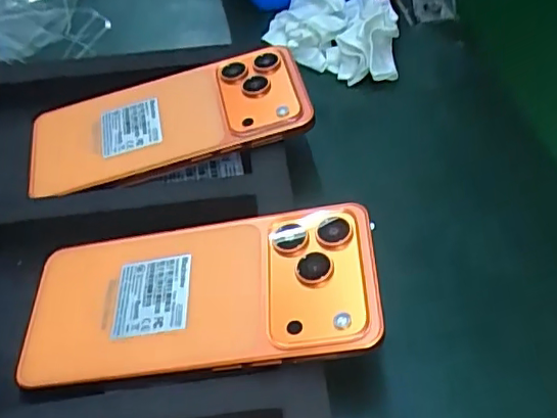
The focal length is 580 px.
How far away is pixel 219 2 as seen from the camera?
1.530 ft

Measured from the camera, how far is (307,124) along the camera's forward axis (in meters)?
0.325

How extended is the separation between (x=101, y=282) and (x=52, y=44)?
250mm

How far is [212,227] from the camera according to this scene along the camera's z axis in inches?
11.37

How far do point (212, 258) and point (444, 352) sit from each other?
121mm

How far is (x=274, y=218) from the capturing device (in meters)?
0.284

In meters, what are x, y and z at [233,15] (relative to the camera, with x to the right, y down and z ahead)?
(-0.036, -0.156, 0.481)

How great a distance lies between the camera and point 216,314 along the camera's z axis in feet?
0.853

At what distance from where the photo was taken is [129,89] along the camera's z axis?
1.191 ft

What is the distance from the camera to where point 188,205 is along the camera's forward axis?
0.998ft

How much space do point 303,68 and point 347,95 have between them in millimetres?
40

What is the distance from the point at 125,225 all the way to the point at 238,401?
0.116 metres

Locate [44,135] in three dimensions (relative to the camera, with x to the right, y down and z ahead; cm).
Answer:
(-14.6, -4.6, 37.2)

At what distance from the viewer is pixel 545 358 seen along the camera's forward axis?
28.0cm

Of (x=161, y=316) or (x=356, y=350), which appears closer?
(x=356, y=350)

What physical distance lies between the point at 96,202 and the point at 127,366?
0.325 ft

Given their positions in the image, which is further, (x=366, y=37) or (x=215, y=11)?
(x=215, y=11)

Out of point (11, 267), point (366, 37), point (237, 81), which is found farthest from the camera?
point (366, 37)

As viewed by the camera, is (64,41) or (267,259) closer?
(267,259)

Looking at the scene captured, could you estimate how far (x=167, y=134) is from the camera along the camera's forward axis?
341mm

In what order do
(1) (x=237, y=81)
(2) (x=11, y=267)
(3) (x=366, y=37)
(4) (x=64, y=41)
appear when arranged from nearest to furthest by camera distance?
1. (2) (x=11, y=267)
2. (1) (x=237, y=81)
3. (3) (x=366, y=37)
4. (4) (x=64, y=41)

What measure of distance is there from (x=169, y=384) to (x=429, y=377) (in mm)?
120

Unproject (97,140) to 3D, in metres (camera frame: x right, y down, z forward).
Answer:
(-0.110, -0.041, 0.361)
